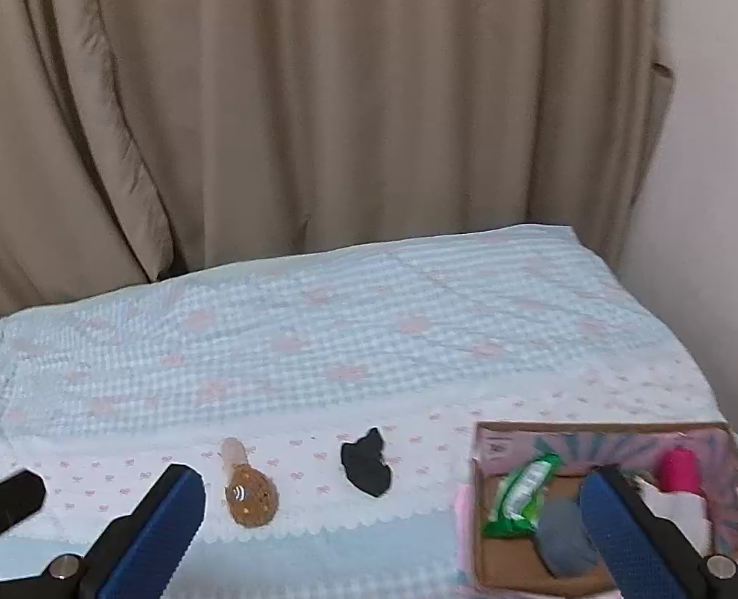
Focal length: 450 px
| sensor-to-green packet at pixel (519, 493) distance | 39.3 cm |
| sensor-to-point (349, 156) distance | 81.5 cm |
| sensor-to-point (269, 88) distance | 72.5 cm |
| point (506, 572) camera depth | 37.1 cm |
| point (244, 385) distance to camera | 60.7 cm |
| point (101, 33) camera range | 56.1 cm |
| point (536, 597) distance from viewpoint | 28.4 cm |
